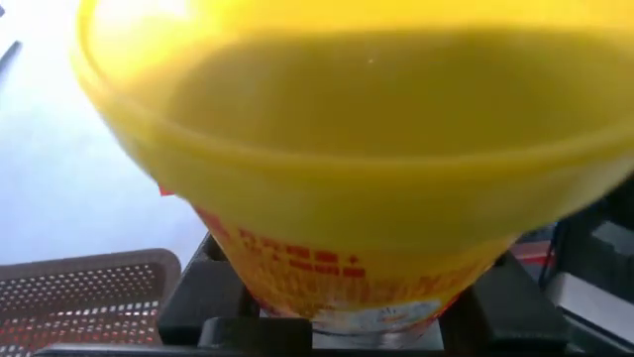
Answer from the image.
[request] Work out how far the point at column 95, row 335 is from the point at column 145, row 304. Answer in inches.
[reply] 2.5
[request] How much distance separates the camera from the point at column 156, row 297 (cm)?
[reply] 41.4
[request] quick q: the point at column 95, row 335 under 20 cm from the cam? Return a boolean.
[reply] false
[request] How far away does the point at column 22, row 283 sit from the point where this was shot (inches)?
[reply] 14.7
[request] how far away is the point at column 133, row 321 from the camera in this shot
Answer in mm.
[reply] 407
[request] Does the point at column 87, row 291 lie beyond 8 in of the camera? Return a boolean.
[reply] true
